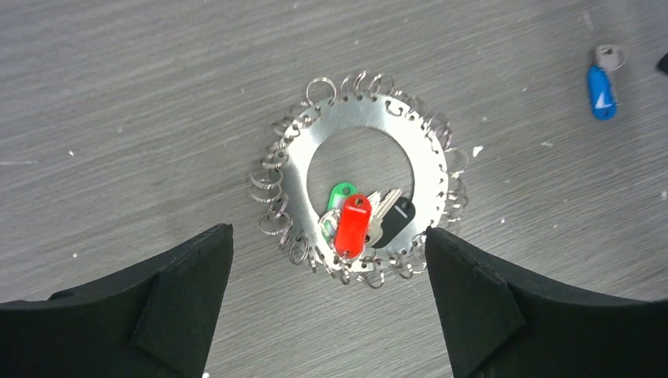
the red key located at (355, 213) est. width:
1 inch
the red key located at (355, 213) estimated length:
2 inches
